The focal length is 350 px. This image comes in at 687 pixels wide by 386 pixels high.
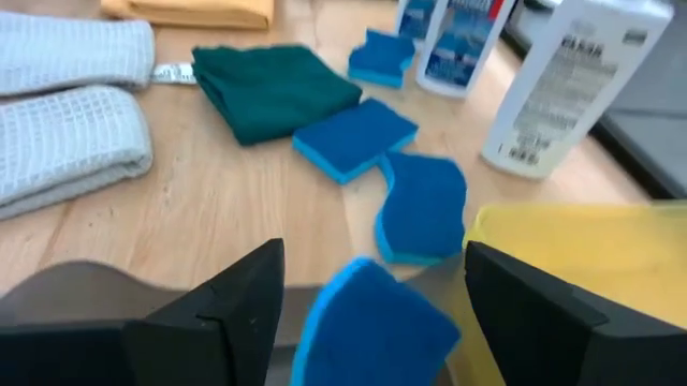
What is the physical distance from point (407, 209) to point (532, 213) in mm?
82

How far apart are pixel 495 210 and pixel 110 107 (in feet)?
0.953

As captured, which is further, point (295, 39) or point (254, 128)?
point (295, 39)

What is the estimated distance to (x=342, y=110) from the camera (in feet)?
1.085

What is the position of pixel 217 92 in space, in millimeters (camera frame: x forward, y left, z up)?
(302, 111, 90)

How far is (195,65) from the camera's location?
31.7 cm

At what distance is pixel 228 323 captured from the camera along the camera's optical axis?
6.2 cm

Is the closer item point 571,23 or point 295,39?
point 571,23

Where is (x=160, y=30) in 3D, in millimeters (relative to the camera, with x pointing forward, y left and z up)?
(414, 221, 199)

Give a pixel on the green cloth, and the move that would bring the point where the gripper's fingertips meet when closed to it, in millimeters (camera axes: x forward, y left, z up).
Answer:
[274, 88], offset (216, 76, 119)

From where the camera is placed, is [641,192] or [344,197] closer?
[344,197]

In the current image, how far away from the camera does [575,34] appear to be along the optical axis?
0.788ft

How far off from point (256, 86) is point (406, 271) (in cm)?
21.5

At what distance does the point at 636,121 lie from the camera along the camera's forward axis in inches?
88.56

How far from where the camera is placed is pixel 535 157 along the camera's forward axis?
30.8cm

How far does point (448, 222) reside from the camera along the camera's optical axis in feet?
0.824

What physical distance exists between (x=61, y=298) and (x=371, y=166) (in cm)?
22.5

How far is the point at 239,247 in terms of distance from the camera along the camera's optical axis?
232 mm
